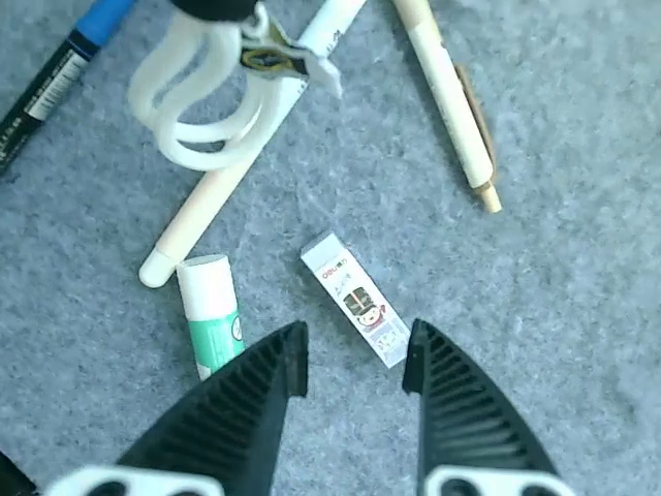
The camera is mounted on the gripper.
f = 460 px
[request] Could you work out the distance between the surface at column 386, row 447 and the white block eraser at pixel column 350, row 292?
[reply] 8 centimetres
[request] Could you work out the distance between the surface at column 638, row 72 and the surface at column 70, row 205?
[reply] 24 centimetres
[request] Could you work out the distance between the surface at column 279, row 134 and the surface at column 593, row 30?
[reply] 13 centimetres
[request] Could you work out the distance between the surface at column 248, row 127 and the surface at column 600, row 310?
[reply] 17 centimetres
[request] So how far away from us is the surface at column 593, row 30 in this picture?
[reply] 19 centimetres
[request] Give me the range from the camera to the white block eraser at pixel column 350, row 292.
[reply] 18 centimetres
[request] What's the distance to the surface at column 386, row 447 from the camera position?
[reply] 21 centimetres
